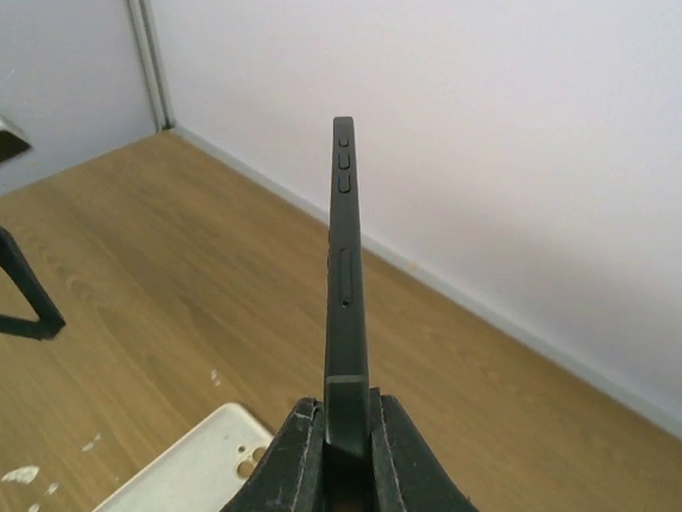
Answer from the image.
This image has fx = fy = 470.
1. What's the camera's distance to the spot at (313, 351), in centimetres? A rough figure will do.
About 50 centimetres.
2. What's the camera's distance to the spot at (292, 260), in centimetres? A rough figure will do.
About 60 centimetres.
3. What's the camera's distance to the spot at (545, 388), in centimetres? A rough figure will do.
About 48 centimetres.
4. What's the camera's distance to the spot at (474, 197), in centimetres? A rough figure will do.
About 51 centimetres.
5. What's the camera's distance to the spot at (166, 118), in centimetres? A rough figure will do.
About 86 centimetres.
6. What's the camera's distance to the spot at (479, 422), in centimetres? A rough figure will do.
About 45 centimetres.
